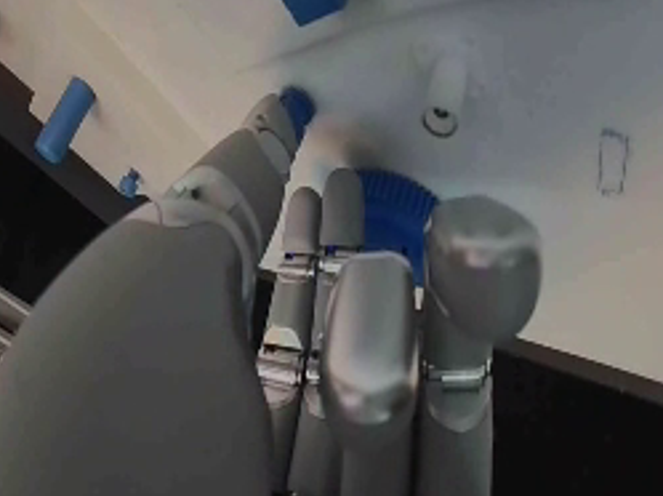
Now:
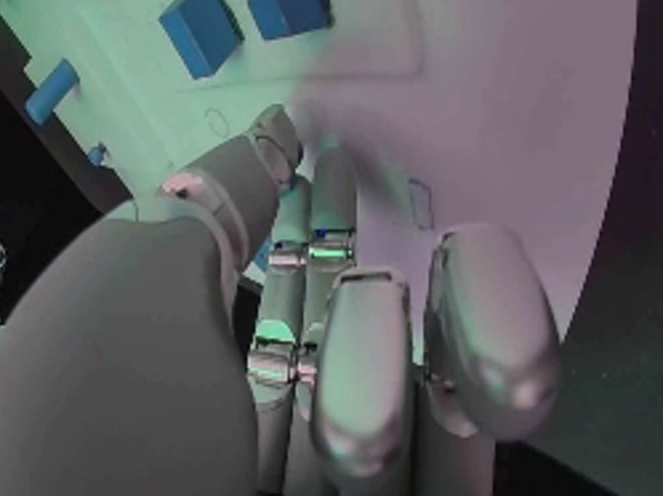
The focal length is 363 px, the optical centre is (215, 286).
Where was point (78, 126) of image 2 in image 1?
[101, 156]
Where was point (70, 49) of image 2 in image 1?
[79, 61]
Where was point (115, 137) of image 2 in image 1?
[149, 157]
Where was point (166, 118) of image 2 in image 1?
[219, 116]
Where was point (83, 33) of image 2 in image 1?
[94, 34]
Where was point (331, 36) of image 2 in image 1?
out of view
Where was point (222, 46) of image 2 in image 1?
out of view
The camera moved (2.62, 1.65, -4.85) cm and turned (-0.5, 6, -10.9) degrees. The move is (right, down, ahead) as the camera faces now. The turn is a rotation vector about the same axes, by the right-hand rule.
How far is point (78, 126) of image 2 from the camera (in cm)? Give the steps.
In image 1: (101, 156)
Lens distortion: too large to triangulate
Depth ≈ 29.6 cm
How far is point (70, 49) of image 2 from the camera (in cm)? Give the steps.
In image 1: (79, 61)
Lens distortion: too large to triangulate
Depth ≈ 19.5 cm
